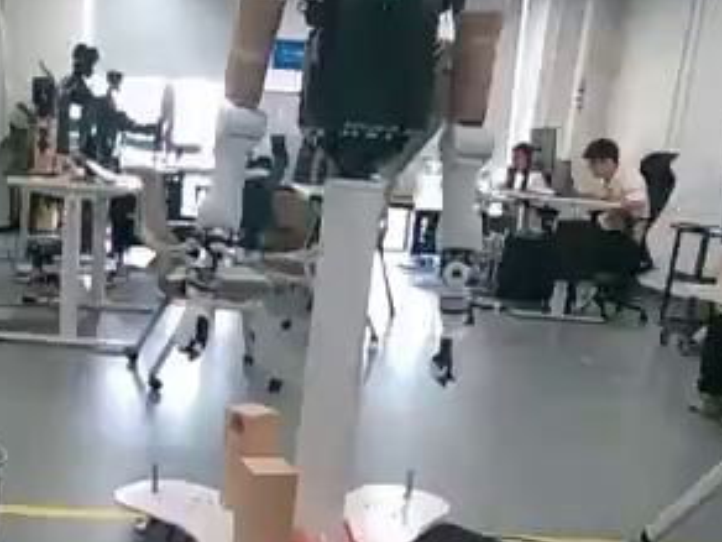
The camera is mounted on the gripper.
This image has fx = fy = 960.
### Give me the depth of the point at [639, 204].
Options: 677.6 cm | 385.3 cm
677.6 cm

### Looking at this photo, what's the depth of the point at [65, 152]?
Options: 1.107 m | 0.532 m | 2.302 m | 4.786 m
4.786 m

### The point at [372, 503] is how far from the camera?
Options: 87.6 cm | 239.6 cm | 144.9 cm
239.6 cm

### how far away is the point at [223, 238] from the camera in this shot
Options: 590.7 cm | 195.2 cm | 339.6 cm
195.2 cm

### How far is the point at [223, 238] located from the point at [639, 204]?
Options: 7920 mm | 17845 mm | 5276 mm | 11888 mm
5276 mm

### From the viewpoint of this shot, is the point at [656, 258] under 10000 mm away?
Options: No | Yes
Yes

